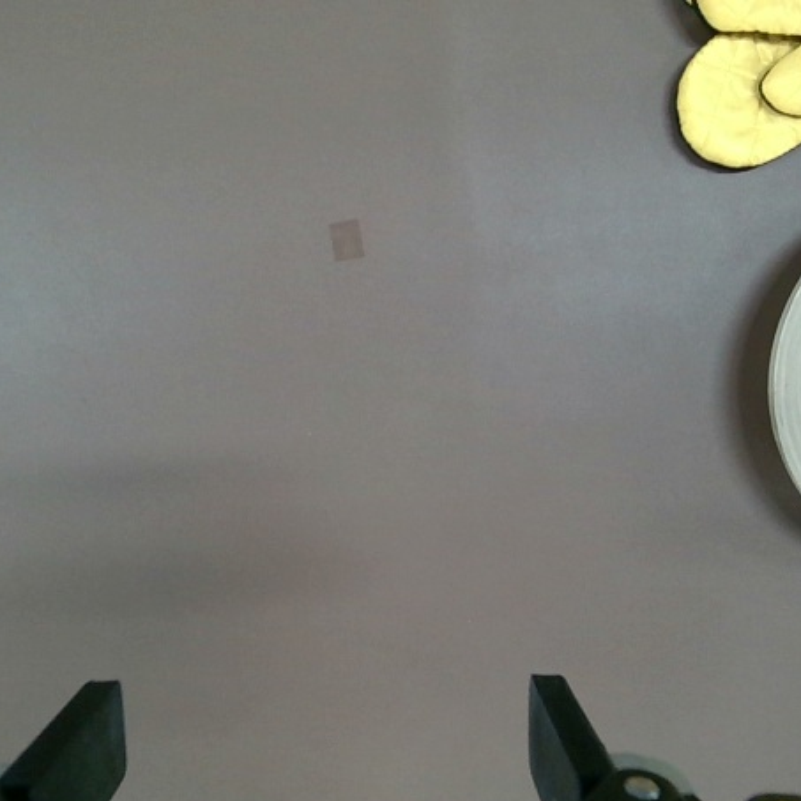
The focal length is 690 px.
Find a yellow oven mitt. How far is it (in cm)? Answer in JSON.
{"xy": [731, 128], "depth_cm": 50.9}
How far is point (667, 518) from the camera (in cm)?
56.4
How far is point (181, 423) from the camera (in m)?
0.564
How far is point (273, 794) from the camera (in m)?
0.606
